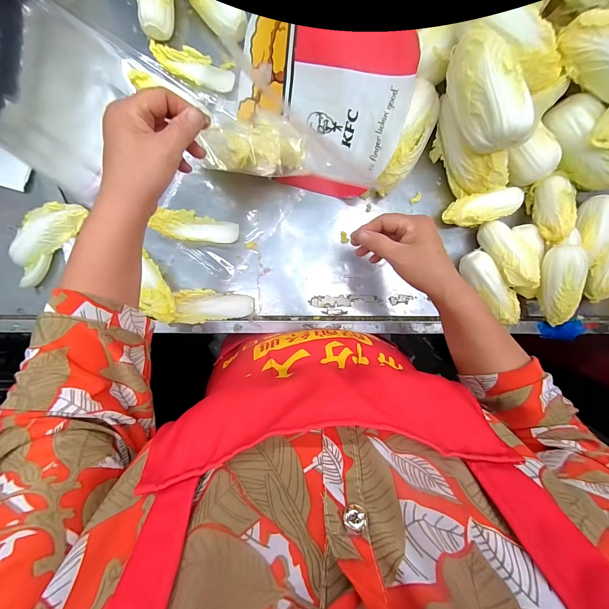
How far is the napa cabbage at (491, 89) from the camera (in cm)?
35.5
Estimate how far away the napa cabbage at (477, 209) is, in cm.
45.7
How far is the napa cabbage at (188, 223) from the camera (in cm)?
44.7
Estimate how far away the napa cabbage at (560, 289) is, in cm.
42.6
